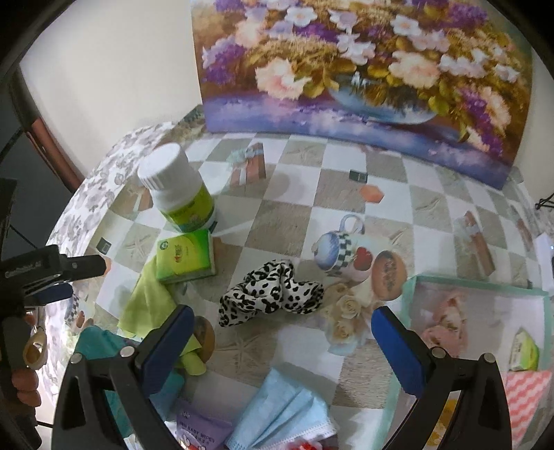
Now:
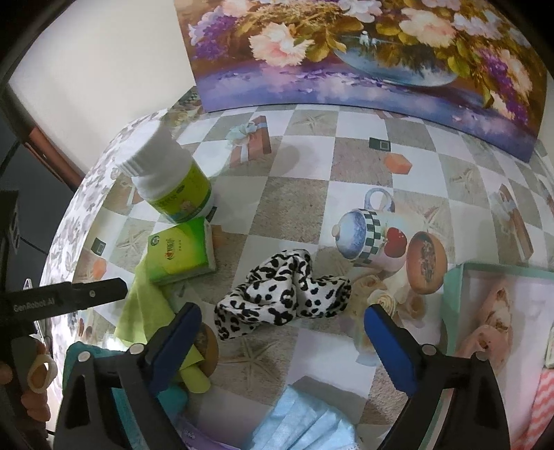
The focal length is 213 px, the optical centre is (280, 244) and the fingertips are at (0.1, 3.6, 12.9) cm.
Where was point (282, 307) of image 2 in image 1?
[272, 299]
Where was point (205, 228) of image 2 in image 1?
[208, 239]
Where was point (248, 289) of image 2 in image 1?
[246, 286]
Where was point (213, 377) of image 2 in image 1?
[208, 363]
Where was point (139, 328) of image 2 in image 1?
[142, 321]
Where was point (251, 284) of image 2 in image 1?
[249, 282]
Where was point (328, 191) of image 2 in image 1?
[311, 215]
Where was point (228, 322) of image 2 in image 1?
[229, 310]
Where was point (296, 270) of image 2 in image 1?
[282, 274]
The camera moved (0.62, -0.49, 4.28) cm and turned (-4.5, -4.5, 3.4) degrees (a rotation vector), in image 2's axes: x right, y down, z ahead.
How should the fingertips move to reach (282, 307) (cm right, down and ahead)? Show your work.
In image 1: (272, 299)
Lens distortion: small
Without the rotation = (272, 299) rotated by (4.5, 4.5, -3.4) degrees = (291, 281)
Shift in y = 281 − 307 = -26 px
Pixels from centre = 281 − 244 = 37 px
Depth = (focal length × move down − pixels from centre × move ahead) ÷ shift = (213 × (-0.49) − 37 × 4.28) ÷ (-26) = (-104.37 − 158.36) ÷ (-26) = -262.73 ÷ (-26) = 10.1 cm
Right of the camera = (x − centre x) × depth ÷ focal length = (282 − 280) × 10.1 ÷ 213 = 0.1 cm
Down from the camera = (y − centre y) × depth ÷ focal length = (307 − 244) × 10.1 ÷ 213 = 3.0 cm
Offset = (right, down, depth) − fingertips = (0.1, 3.0, 10.1) − (0.1, 3.6, 12.9) = (0.0, -0.6, -2.8) cm
Between the fingers? maybe
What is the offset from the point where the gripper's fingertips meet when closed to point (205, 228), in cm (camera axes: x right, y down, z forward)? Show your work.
In image 1: (208, 239)
Lens distortion: small
Without the rotation = (208, 239) rotated by (4.5, 4.5, -3.4) degrees = (225, 226)
Shift in x = 225 − 205 = 20 px
Pixels from centre = 225 − 280 = -55 px
Depth = (focal length × move right − pixels from centre × move ahead) ÷ shift = (213 × 0.62 − (-55) × 4.28) ÷ 20 = (132.06 − (-235.4)) ÷ 20 = 367.46 ÷ 20 = 18.4 cm
Right of the camera ≈ -6.8 cm
Down from the camera ≈ -1.4 cm
Offset = (right, down, depth) − fingertips = (-6.8, -1.4, 18.4) − (0.1, 3.6, 12.9) = (-6.9, -5.0, 5.5) cm
Between the fingers? no
